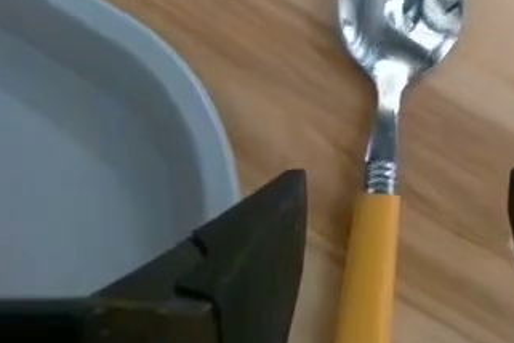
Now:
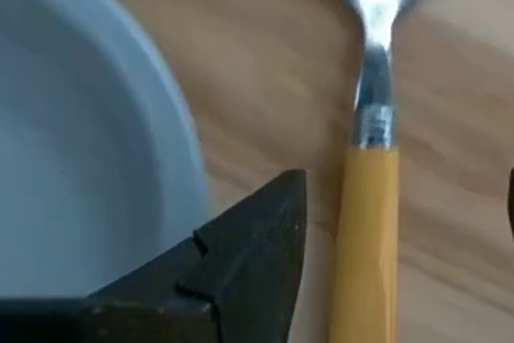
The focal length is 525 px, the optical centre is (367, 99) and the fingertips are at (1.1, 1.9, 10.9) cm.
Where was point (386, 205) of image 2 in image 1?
[386, 241]
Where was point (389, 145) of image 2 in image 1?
[392, 192]
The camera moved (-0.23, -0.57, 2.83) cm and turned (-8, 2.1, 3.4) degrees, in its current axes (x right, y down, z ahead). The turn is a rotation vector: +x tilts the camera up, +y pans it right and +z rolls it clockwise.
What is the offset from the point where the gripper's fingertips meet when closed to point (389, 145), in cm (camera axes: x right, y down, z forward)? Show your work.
Match in image 1: (392, 192)
Lens distortion: small
With the camera's turn undone = (392, 192) rotated by (8, -2.1, -3.4) degrees = (376, 117)
Parallax in y = 117 - 145 = -28 px
Pixels from centre = 117 - 99 = 18 px
Depth = (focal length × move down - pixels from centre × move ahead) / parallax = (525 × (-0.57) - 18 × 2.83) / (-28) = (-299.25 - 50.94) / (-28) = -350.19 / (-28) = 12.5 cm
Right of the camera = (x - centre x) × depth / focal length = (389 - 367) × 12.5 / 525 = 0.5 cm
Down from the camera = (y - centre y) × depth / focal length = (145 - 99) × 12.5 / 525 = 1.1 cm
Offset = (right, down, depth) - fingertips = (0.5, 1.1, 12.5) - (1.1, 1.9, 10.9) = (-0.6, -0.8, 1.6) cm
Between the fingers? no
